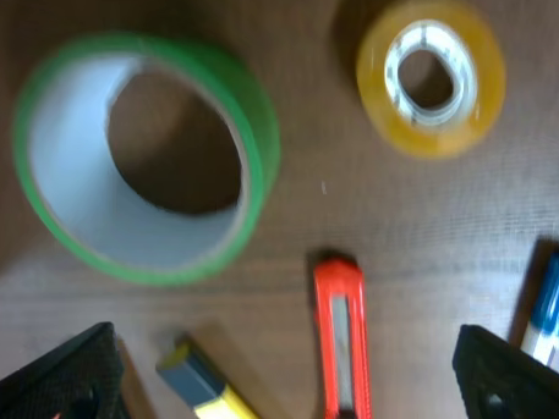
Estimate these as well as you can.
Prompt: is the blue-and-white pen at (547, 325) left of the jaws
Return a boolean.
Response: false

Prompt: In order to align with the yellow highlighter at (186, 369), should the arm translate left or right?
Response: left

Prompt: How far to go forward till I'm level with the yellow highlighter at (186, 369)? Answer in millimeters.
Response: approx. 84 millimetres

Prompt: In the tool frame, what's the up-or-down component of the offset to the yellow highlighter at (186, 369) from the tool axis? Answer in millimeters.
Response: down by 102 millimetres

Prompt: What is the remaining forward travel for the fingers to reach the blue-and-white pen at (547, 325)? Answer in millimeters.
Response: approx. 74 millimetres

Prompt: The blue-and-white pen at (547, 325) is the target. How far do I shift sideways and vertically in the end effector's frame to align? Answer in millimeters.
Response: right by 122 millimetres / down by 62 millimetres

